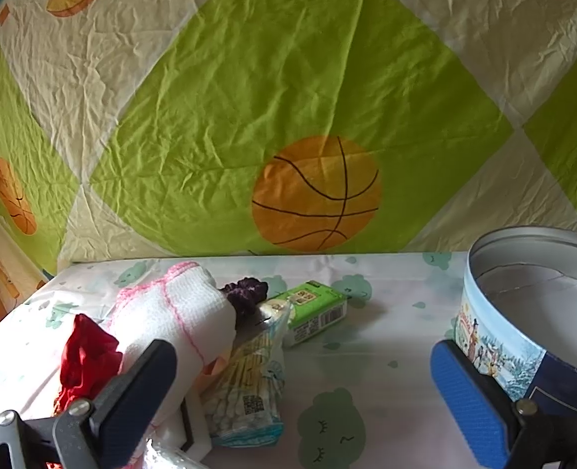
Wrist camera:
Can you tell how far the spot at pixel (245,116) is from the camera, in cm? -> 30.3 cm.
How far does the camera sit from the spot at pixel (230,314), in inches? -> 6.1 in.
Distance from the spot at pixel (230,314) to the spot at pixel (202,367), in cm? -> 3.2 cm.
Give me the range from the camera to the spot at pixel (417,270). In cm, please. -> 33.8 cm.
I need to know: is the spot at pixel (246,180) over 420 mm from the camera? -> Nope.
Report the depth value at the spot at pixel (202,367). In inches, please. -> 5.7 in.
